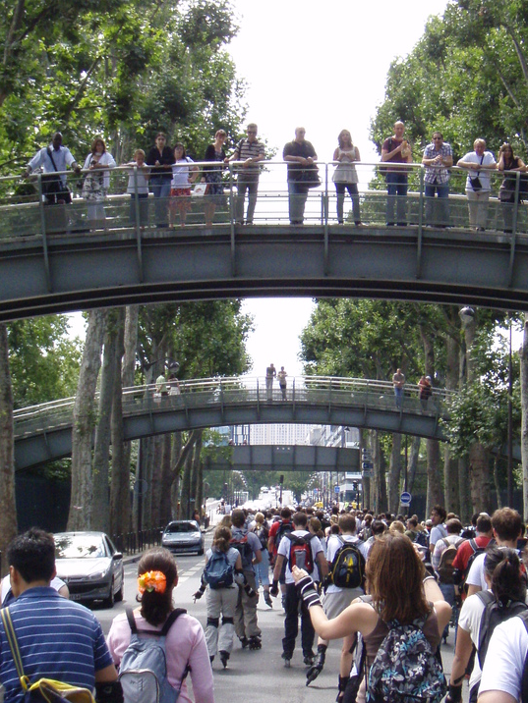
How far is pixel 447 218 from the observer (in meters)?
20.1

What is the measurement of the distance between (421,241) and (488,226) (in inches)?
43.4

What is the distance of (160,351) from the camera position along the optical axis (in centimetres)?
5817

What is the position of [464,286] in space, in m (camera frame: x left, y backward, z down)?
(-3.27, -20.23, -1.07)

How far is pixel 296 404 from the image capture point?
5200cm

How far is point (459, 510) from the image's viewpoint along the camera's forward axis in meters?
44.4

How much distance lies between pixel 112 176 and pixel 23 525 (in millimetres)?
28420

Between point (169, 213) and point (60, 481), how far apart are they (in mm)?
37730

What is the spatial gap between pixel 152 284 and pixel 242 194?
207cm

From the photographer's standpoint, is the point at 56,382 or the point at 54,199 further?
the point at 56,382

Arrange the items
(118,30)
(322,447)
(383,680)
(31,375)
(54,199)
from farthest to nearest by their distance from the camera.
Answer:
(322,447)
(31,375)
(118,30)
(54,199)
(383,680)

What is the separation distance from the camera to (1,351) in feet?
96.1

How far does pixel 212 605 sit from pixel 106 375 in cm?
2701

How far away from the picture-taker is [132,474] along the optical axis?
255 feet

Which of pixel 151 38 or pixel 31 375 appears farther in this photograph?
pixel 31 375

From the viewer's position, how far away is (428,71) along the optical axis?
4432 centimetres

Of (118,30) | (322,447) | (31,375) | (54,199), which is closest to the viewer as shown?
(54,199)

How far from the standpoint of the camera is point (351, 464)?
7749 centimetres

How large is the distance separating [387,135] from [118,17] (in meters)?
29.1

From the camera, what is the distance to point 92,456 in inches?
1545

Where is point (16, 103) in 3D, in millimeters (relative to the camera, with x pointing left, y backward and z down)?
(4239, -21445, -4245)

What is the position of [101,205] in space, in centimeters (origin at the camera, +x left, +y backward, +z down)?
(262, -2019, -236)

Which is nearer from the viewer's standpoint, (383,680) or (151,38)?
(383,680)
